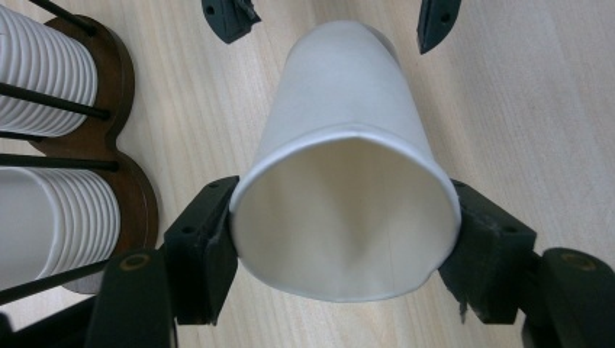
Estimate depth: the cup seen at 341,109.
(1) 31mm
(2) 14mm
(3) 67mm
(3) 67mm
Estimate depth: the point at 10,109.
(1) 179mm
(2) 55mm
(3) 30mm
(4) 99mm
(1) 179mm
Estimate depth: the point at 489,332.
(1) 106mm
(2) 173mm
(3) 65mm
(2) 173mm
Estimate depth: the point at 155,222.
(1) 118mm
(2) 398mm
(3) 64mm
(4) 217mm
(4) 217mm
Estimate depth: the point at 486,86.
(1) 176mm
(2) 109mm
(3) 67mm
(1) 176mm
